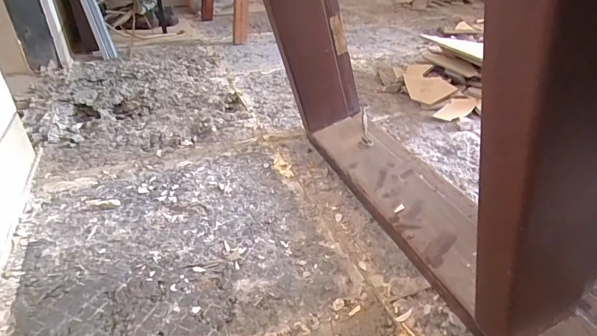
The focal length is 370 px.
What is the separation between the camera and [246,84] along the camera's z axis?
4.031 ft

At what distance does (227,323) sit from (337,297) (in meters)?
0.153

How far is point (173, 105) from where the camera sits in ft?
3.605

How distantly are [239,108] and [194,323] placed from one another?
711 millimetres

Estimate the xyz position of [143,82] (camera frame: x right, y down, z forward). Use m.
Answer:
(-0.515, -0.286, 1.242)

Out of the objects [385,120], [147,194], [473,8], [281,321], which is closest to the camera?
[281,321]

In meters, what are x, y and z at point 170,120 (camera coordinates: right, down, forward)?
(-0.344, -0.127, 1.003)

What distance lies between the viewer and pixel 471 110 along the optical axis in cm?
101.9

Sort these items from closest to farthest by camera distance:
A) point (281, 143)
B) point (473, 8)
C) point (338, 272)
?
point (338, 272)
point (281, 143)
point (473, 8)

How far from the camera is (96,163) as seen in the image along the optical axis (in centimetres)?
82.9

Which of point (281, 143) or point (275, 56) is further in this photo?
point (275, 56)

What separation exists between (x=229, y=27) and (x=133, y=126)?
3.554 ft

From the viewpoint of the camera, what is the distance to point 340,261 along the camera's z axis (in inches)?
22.72

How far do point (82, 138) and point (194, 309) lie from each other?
2.121ft

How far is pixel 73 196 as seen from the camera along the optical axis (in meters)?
0.720

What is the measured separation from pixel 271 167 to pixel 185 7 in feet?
5.837

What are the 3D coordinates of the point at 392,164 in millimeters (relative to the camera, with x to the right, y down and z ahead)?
(175, -7, 691)

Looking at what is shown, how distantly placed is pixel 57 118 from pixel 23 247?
0.545 metres

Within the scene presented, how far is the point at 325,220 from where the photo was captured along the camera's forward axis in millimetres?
660

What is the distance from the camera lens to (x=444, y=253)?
514 millimetres

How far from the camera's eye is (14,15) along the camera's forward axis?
4.071ft

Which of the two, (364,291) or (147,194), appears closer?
(364,291)

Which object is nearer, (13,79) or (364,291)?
(364,291)
